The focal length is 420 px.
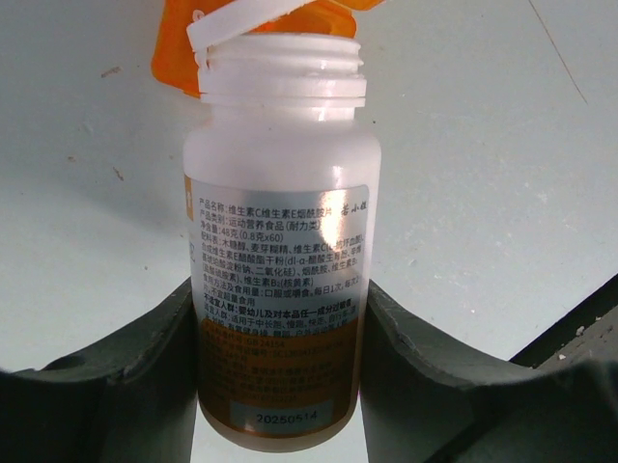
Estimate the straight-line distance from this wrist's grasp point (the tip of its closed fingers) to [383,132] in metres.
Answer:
0.074

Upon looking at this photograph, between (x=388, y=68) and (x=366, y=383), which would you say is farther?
(x=388, y=68)

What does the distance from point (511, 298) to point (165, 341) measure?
0.190 m

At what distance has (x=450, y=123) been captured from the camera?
0.173 m

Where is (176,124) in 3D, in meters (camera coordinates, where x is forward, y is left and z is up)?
(0.153, 0.050, 0.040)

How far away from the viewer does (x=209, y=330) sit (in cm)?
10.3

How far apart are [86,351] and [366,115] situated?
129 millimetres

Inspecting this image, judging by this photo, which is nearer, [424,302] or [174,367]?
[174,367]

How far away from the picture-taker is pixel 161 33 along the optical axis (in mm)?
120

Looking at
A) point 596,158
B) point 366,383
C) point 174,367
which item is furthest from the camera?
point 596,158

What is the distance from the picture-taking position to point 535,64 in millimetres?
169

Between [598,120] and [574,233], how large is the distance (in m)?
0.055

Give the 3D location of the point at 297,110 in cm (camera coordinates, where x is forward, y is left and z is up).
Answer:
(8.6, 0.2, 2.5)

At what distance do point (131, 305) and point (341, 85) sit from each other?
0.142 meters

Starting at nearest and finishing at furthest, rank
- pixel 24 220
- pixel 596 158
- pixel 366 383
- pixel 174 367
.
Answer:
pixel 174 367, pixel 366 383, pixel 24 220, pixel 596 158

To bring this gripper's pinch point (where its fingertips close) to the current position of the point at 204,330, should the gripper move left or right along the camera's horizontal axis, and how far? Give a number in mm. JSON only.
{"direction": "left", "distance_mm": 18}

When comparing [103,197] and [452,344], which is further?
[103,197]

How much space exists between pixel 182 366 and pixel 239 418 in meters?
0.026

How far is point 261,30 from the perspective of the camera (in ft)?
0.293

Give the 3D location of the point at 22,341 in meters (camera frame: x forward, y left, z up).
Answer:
(0.179, 0.129, -0.050)

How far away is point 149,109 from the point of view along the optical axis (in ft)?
0.490

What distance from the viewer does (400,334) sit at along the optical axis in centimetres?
9.0

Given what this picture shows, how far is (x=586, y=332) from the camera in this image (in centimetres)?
23.8

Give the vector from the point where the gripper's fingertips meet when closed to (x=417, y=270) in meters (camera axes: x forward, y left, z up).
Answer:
(0.052, -0.061, 0.001)

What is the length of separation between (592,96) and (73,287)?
23.5cm

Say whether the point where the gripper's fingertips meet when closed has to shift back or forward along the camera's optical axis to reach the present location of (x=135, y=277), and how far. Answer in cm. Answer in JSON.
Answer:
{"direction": "forward", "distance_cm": 2.7}

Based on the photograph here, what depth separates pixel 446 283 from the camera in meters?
0.208
